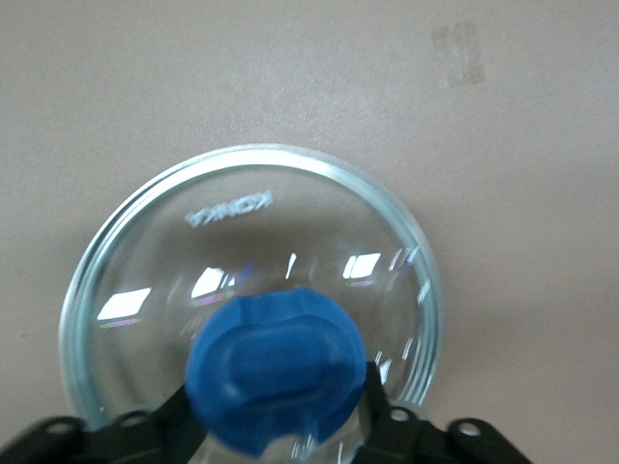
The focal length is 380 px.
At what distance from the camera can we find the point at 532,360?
0.203m

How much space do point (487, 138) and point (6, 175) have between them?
0.224 meters

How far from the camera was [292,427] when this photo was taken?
0.122 metres

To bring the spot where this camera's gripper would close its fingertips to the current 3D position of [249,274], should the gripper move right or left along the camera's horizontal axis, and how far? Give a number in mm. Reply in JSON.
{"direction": "left", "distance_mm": 20}

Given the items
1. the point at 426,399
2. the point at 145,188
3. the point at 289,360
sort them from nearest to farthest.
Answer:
the point at 289,360 → the point at 145,188 → the point at 426,399

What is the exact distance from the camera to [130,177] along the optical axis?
17.1 centimetres

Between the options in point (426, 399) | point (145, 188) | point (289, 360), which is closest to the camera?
point (289, 360)

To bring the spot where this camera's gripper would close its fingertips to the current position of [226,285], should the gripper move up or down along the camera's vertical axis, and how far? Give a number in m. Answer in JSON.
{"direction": "up", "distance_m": 0.038}

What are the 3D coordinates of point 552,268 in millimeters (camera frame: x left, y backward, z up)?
(-126, -194, -17)

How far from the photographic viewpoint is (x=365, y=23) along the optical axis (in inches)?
6.61

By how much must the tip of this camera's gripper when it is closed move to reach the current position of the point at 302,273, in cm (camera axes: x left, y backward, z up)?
(-0.5, -1.9, 4.4)

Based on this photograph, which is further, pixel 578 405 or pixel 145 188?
pixel 578 405

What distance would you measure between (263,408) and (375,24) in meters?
0.165

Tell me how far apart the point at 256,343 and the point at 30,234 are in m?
0.129

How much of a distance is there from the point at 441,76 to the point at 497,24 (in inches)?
1.37

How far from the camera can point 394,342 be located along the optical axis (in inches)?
7.62

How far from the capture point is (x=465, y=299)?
19.4cm

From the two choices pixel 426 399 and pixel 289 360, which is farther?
pixel 426 399

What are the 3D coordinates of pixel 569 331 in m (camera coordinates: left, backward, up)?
(-0.139, -0.201, -0.051)

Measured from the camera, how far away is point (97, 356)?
0.591 ft

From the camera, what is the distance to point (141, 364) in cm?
18.4

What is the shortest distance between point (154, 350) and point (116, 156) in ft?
0.310

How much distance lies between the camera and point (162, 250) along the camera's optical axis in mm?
177

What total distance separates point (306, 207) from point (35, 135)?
0.411 ft

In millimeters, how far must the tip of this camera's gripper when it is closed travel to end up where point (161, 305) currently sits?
71

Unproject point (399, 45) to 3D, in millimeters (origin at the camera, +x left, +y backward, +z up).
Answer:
(-40, -171, 87)

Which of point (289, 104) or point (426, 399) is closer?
point (289, 104)
